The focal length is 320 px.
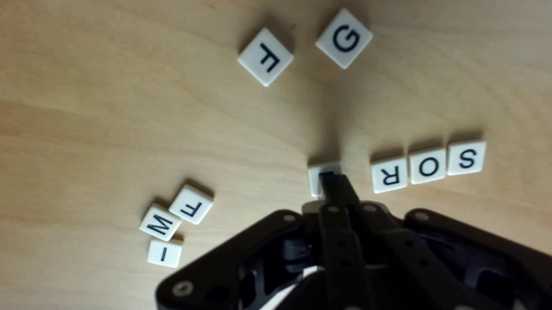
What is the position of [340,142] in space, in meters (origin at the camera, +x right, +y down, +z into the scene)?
(0.032, -0.008, 0.165)

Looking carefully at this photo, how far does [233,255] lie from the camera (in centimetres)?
9.9

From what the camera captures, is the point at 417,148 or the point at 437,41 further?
the point at 417,148

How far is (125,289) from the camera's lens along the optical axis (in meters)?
0.20

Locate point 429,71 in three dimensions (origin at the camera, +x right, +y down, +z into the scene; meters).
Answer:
(0.073, -0.041, 0.152)

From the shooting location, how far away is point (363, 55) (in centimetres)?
14.7

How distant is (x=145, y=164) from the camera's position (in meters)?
0.17

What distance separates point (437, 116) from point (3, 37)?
0.20 metres

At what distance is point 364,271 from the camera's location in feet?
0.28

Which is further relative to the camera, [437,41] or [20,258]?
[20,258]

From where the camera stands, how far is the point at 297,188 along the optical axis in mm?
176

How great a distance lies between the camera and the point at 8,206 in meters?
0.17

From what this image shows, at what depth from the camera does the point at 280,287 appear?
0.382 ft

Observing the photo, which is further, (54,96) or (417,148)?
(417,148)

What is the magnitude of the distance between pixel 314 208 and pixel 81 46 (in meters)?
0.13

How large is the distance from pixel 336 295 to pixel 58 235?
0.586 ft

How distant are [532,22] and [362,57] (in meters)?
0.08
